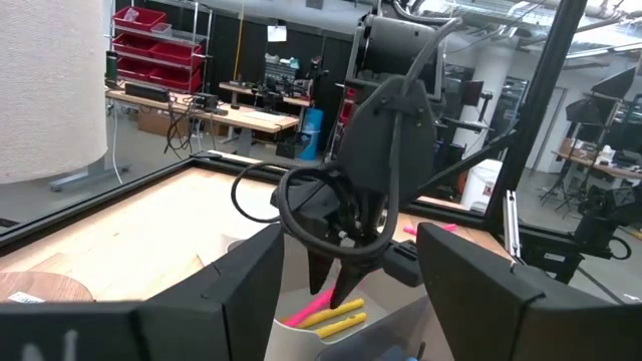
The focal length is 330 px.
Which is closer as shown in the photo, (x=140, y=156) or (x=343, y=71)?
(x=140, y=156)

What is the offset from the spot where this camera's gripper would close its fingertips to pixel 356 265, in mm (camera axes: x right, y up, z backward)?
(20, -55, -187)

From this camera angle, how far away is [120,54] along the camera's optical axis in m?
4.507

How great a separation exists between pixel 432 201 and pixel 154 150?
11.481 ft

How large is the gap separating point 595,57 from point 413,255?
5.866 meters

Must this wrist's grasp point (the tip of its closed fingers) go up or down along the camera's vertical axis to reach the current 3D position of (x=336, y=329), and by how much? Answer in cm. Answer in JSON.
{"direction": "down", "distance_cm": 13.6}

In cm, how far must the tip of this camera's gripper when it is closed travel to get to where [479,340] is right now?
4.8

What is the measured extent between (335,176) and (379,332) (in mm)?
140

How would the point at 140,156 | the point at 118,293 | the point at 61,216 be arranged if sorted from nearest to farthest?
the point at 118,293
the point at 61,216
the point at 140,156

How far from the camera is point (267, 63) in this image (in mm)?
4613

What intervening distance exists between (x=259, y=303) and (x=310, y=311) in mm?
312

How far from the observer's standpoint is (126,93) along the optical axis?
202.7 cm

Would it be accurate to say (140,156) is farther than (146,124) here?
No

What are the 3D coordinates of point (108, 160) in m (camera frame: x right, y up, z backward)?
(-1.796, 0.189, -2.693)

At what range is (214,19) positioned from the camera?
4558 millimetres

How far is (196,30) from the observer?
4.513 m

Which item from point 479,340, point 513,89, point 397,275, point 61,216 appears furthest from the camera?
point 513,89

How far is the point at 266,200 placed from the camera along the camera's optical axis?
67.5cm

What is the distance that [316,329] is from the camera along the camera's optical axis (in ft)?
1.129

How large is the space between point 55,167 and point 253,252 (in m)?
0.173

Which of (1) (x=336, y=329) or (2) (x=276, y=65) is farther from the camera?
(2) (x=276, y=65)

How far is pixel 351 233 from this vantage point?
25.9cm

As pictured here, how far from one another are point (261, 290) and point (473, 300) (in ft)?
0.164

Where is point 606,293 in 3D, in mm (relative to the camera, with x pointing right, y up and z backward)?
(2215, -861, -2520)

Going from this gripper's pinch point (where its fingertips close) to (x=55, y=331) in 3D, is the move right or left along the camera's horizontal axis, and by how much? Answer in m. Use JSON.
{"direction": "left", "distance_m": 0.040}

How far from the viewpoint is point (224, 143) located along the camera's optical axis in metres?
3.159

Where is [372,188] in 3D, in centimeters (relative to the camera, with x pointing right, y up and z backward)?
(3.4, -0.3, -22.5)
